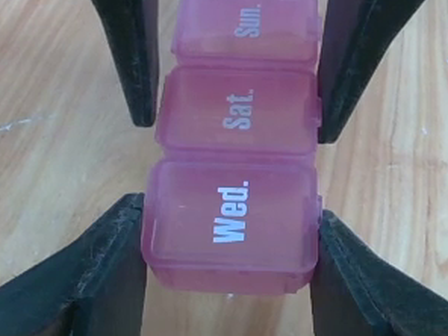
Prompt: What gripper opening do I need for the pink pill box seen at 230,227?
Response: 3.8 centimeters

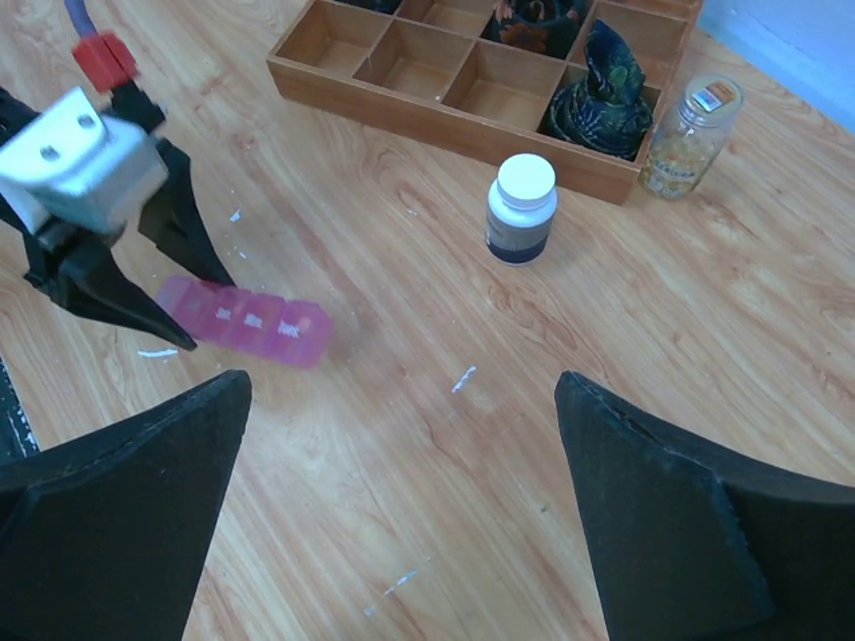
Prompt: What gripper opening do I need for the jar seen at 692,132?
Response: 4.8 centimeters

